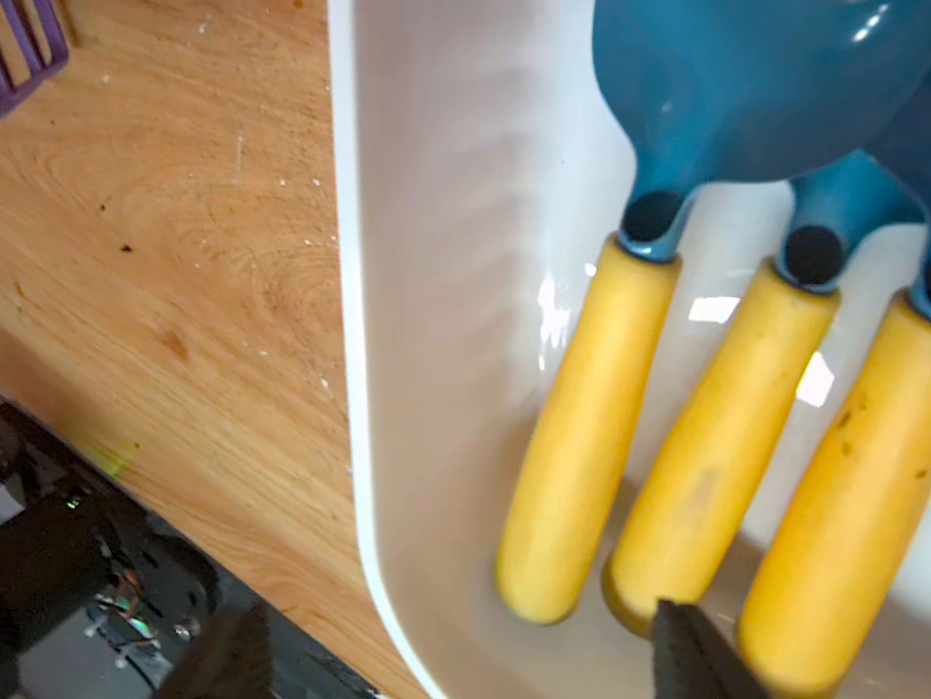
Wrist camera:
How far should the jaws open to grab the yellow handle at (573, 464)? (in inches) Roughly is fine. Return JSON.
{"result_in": 1}
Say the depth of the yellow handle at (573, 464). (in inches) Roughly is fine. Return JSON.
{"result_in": 7}
